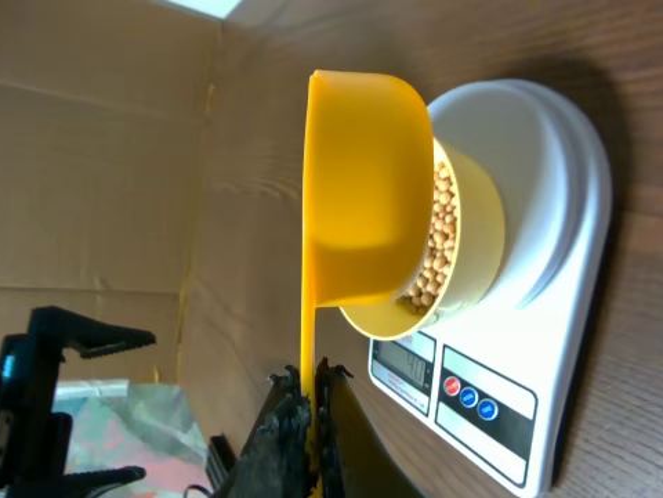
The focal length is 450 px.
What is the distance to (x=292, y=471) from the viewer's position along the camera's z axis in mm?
63

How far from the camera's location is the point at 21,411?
0.29m

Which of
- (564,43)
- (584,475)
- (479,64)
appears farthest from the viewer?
(479,64)

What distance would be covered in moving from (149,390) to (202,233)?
406mm

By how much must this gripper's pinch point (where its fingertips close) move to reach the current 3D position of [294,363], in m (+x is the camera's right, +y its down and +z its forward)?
(-0.035, 0.096, 0.418)

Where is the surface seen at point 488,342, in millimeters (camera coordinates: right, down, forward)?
(88, 53, 260)

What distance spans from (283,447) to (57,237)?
37.48 inches

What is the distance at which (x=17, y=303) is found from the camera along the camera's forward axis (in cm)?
83.9

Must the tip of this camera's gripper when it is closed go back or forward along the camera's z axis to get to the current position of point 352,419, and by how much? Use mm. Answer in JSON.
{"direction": "back", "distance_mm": 24}

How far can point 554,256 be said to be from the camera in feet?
0.72

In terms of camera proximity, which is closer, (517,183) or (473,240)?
(473,240)

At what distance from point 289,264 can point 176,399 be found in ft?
2.25

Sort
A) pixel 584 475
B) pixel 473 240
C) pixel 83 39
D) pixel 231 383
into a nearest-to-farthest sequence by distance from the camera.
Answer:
pixel 473 240, pixel 584 475, pixel 231 383, pixel 83 39

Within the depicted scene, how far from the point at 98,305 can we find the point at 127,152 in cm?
32.7

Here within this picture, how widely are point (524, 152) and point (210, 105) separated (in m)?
0.84

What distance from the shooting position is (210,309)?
0.82 meters

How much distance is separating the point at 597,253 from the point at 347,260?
0.17 m

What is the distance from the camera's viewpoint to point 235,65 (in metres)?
0.82

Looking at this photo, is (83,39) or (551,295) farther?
(83,39)

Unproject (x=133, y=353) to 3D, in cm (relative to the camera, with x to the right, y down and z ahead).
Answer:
(-44.5, 23.4, 97.3)

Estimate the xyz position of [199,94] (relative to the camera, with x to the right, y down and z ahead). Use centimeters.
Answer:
(-28.2, -32.9, 93.5)

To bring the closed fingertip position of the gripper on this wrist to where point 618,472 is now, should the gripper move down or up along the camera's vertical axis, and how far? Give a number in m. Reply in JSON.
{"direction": "down", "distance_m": 0.070}

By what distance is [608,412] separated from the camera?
0.738ft

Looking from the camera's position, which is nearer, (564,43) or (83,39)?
(564,43)

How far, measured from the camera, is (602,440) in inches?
8.91

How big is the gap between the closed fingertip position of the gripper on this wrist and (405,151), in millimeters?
62

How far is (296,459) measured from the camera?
0.07 m
